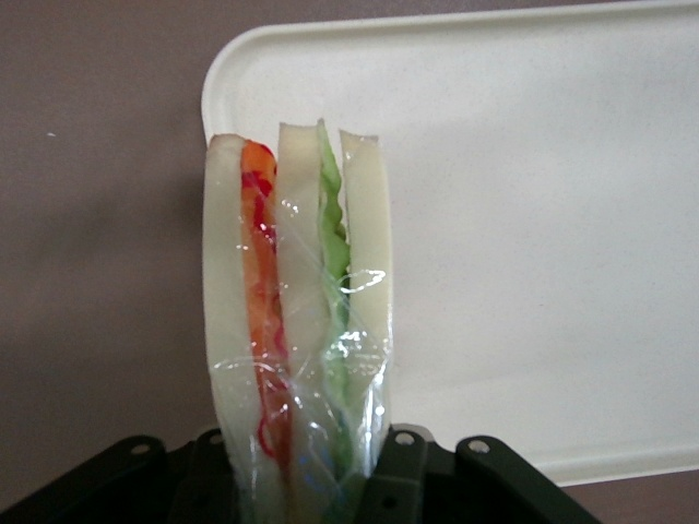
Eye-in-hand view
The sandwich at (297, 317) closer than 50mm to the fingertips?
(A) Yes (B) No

B

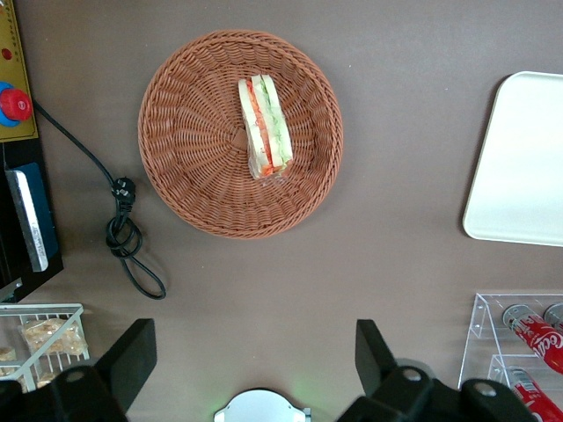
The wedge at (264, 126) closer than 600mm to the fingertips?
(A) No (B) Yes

B

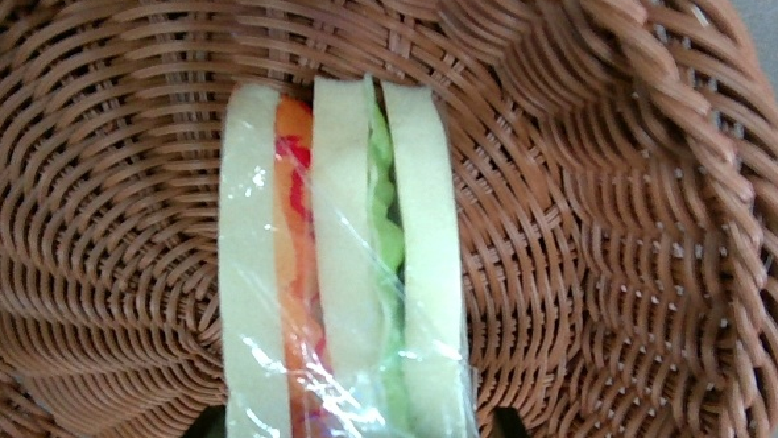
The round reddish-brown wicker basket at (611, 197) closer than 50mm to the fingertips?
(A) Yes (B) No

B

